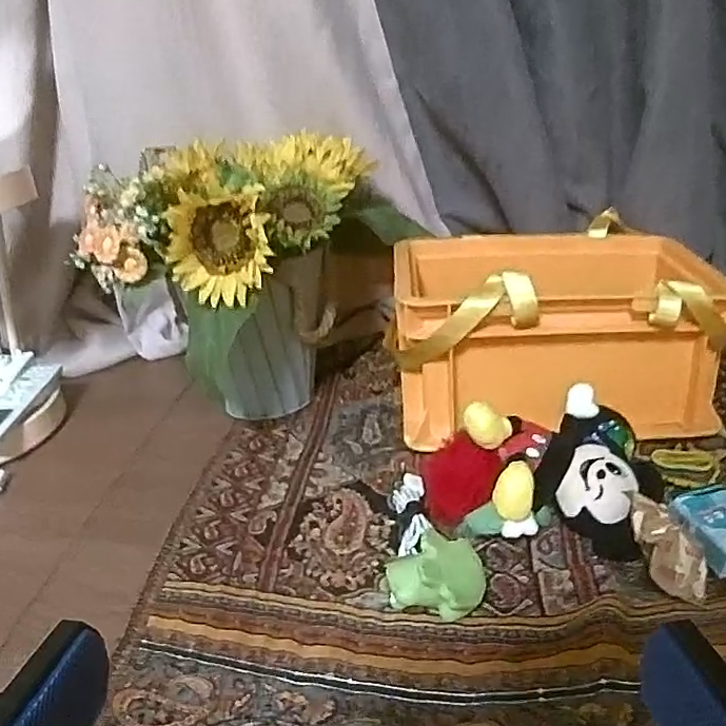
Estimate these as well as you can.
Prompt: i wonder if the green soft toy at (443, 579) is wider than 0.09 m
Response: No.

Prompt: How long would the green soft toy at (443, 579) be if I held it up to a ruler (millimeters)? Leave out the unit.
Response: 64

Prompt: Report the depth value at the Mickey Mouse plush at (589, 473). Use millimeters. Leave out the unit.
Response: 431

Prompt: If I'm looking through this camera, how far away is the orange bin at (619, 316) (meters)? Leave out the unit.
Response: 0.482

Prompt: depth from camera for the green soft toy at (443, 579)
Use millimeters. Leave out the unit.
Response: 386

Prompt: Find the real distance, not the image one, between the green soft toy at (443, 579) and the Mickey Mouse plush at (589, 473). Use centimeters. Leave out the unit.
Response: 13.2

